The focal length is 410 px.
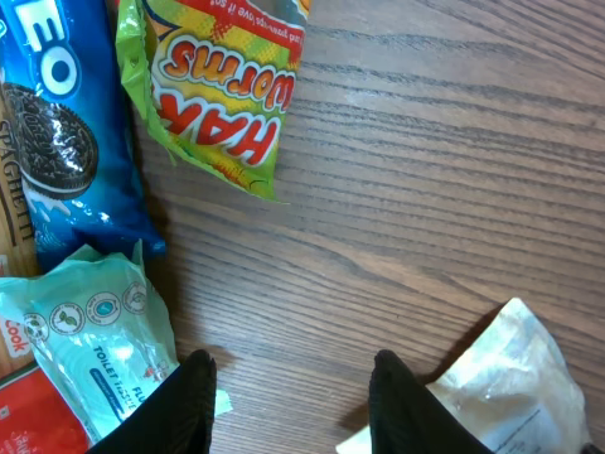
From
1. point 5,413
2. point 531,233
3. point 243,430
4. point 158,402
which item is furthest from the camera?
point 243,430

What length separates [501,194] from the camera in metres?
0.224

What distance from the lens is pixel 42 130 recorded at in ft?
0.511

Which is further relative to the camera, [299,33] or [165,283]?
[165,283]

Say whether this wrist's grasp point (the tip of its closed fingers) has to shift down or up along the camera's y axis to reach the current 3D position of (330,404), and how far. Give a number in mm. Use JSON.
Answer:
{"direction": "down", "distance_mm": 78}

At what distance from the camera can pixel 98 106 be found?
0.163m

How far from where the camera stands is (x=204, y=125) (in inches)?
6.23

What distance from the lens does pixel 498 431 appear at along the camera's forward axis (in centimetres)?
27.9

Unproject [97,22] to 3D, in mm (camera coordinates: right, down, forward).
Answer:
(-82, -82, 160)

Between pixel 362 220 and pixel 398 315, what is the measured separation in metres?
0.065

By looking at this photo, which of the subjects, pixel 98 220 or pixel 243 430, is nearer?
pixel 98 220

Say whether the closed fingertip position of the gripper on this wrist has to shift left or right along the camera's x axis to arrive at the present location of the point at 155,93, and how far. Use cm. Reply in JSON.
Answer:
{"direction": "left", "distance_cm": 4.6}

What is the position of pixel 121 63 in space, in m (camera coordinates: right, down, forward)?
(-0.074, -0.067, 0.165)

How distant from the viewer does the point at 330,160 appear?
0.209m

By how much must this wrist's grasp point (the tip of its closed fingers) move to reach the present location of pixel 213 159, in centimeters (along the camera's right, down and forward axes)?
(-3.5, -6.4, 8.7)

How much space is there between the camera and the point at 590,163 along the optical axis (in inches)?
8.78

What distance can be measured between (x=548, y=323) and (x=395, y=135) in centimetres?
15.5

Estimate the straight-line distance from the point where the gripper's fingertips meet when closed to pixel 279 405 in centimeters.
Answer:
17.8

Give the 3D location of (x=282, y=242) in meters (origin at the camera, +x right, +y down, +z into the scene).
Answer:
(-0.011, 0.008, 0.221)

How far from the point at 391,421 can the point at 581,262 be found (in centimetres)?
22.1

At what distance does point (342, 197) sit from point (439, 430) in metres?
0.160

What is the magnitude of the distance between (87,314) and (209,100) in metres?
0.104

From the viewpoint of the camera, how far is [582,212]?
0.232m

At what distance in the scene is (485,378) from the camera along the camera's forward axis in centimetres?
26.4

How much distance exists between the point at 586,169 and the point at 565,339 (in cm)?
10.8

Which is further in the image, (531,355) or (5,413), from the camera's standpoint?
(531,355)

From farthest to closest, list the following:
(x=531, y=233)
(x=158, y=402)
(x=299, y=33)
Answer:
(x=531, y=233)
(x=299, y=33)
(x=158, y=402)
